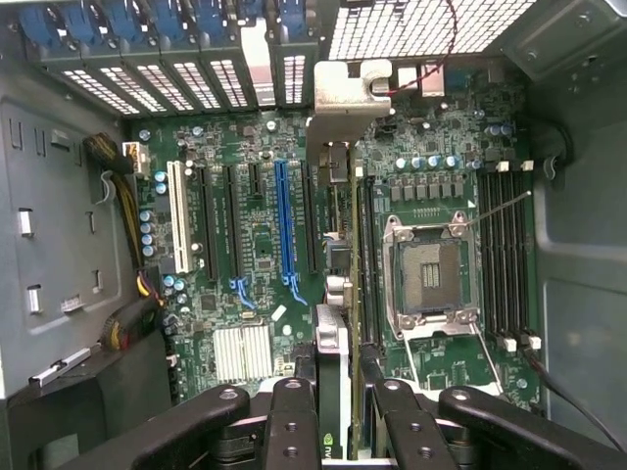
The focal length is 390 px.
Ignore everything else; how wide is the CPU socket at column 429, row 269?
Probably around 7.7 cm.

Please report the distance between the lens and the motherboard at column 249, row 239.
Around 31.0 cm.

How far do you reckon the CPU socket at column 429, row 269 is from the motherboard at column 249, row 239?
About 14.9 cm.

